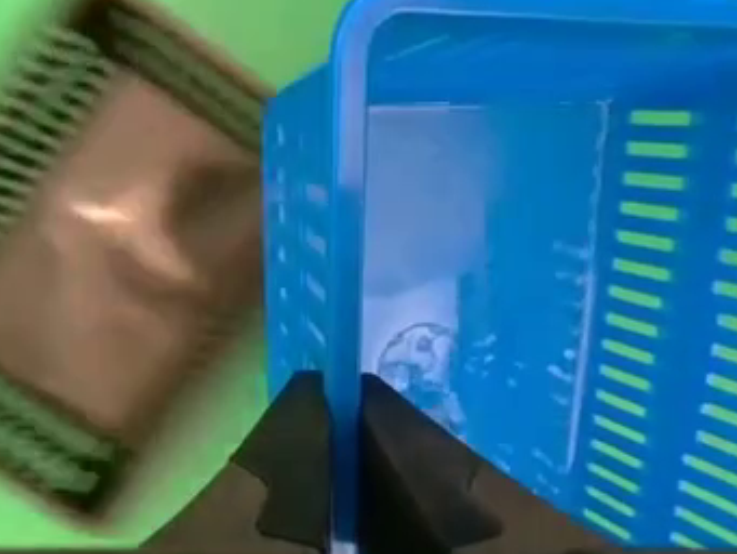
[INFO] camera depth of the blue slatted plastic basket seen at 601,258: 7.2 in
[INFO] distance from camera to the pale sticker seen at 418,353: 6.8 in
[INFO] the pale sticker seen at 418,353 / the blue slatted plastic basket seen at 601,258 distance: 2.0 in
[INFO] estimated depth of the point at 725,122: 6.1 in
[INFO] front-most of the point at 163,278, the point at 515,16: the point at 515,16
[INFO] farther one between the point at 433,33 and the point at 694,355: the point at 694,355
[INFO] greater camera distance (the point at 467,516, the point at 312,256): the point at 312,256
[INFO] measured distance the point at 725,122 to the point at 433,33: 3.1 in
